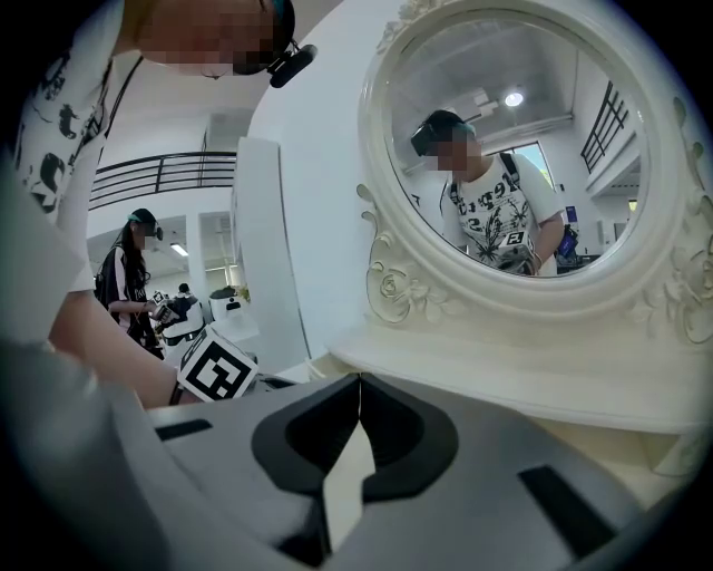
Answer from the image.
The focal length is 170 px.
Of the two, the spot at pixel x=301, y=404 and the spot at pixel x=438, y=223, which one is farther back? the spot at pixel x=438, y=223
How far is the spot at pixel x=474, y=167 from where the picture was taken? I'd say 19.8 cm.
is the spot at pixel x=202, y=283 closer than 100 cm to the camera No
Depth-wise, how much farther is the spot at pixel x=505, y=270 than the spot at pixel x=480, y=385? 3.6 cm.
